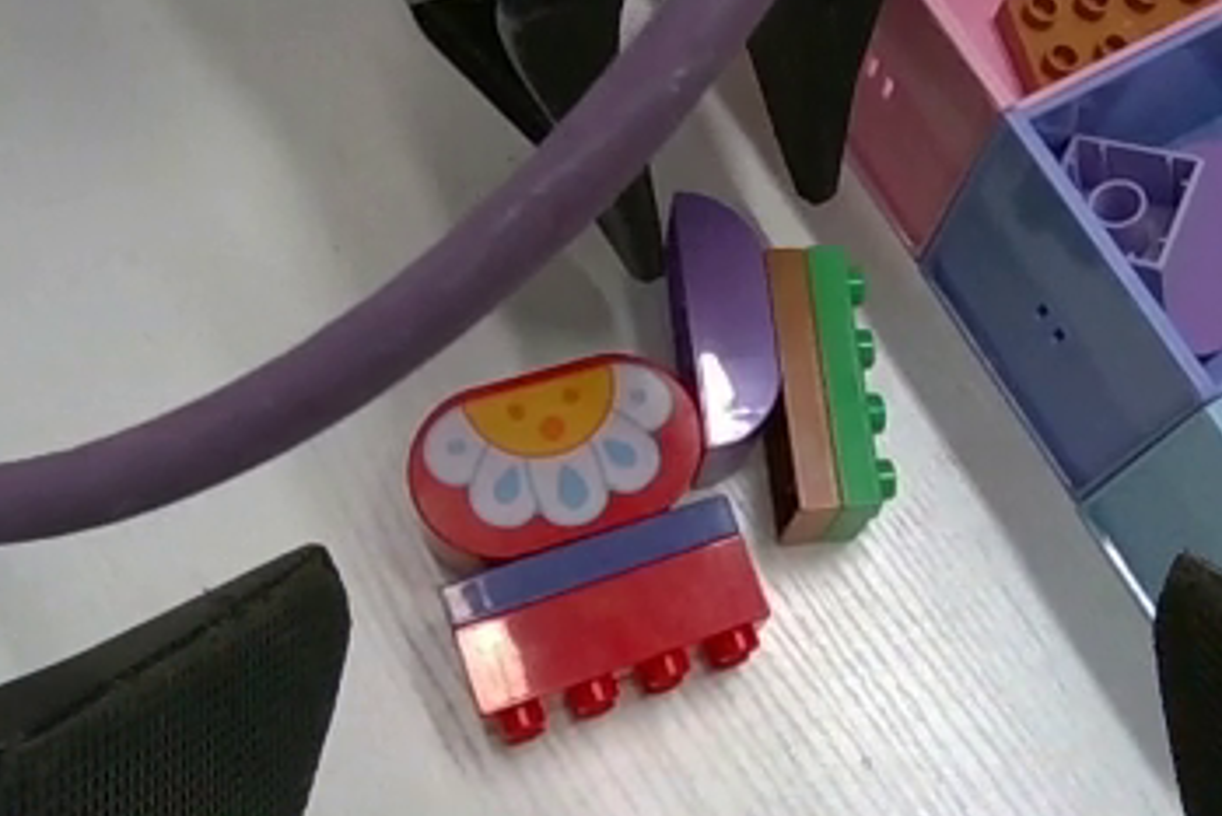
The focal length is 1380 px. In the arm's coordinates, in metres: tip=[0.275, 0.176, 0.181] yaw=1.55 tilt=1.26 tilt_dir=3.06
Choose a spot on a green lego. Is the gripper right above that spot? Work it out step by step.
Green lego: at (838, 281)
Where the gripper would land: (640, 778)
Error right in the picture ≈ 0.039 m
Error up in the picture ≈ 0.110 m
Picture right, in the arm's axes = (cos(yaw), sin(yaw)) = (cos(1.55), sin(1.55)) = (0.021, 1.000)
Picture up, in the arm's axes = (-sin(yaw), cos(yaw)) = (-1.000, 0.021)
Move = error right × picture right + error up × picture up = 0.039 × (0.021, 1.000) + 0.110 × (-1.000, 0.021) = (-0.109, 0.041) m
New position = tip + move = (0.275, 0.176) + (-0.109, 0.041) = (0.166, 0.217) m
Length of the move = √((-0.109)² + 0.041²) = 0.116 m
Lined up (within 0.02 m)? 0.116 ≥ 0.02, so no
